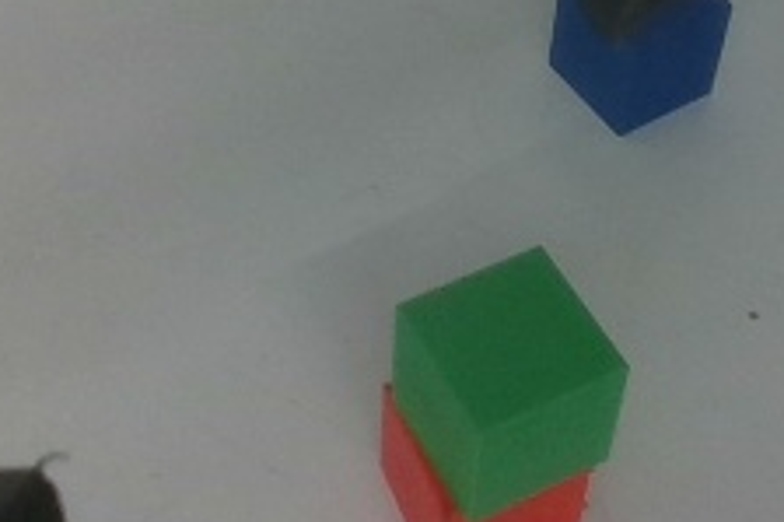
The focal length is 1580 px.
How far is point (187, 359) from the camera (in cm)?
55.9
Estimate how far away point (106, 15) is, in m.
0.667
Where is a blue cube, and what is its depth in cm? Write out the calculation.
Pixel: (642, 75)
Edges: (550, 50), (714, 63)
Apparent size = sqrt((714 - 550)^2 + (63 - 50)^2) = 165 px
Actual size ≈ 6.8 cm
Depth = focal length * actual size / apparent size = 1580 * 6.8 / 165 = 65.1 cm
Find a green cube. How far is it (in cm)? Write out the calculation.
Pixel: (502, 355)
Edges: (462, 279), (557, 482)
Apparent size = sqrt((557 - 462)^2 + (482 - 279)^2) = 224 px
Actual size ≈ 6.8 cm
Depth = focal length * actual size / apparent size = 1580 * 6.8 / 224 = 48.0 cm
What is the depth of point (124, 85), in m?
0.642
